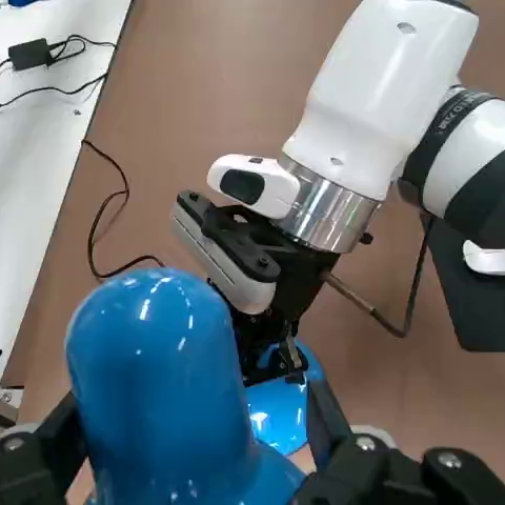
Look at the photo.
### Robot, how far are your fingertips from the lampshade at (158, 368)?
The lampshade at (158, 368) is 0.053m away.

